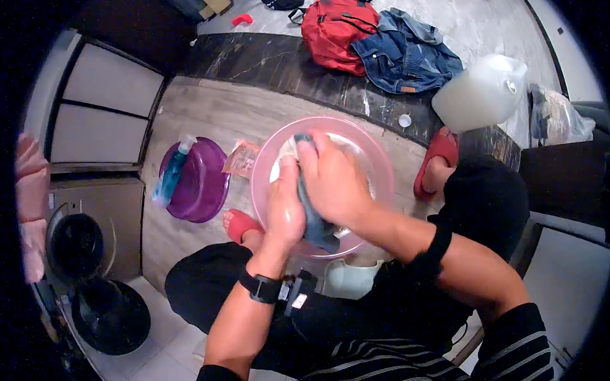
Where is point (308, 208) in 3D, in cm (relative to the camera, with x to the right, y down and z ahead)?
(0.4, 2.2, 23.8)

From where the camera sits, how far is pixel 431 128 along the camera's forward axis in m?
0.529

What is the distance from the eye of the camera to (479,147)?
0.488 meters

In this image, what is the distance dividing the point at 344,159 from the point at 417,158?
1.572 feet

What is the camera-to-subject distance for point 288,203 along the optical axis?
22.6cm

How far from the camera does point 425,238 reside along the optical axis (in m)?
0.170

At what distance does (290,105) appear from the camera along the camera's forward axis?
65.0 centimetres

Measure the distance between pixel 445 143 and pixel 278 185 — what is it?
1.905ft

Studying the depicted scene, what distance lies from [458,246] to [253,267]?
0.789 ft

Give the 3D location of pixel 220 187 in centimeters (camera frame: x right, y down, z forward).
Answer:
(-30.5, -1.3, 67.0)

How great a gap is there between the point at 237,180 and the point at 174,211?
0.296 m

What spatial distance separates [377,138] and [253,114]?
18.11 inches

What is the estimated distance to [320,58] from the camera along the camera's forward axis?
1.659ft

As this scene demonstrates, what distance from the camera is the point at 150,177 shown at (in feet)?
2.501

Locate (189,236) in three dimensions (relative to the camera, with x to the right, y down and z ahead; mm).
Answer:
(-498, 189, 729)

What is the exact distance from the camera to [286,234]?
0.225 metres

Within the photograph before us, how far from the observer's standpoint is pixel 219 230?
0.722m

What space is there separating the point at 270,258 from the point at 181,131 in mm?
837
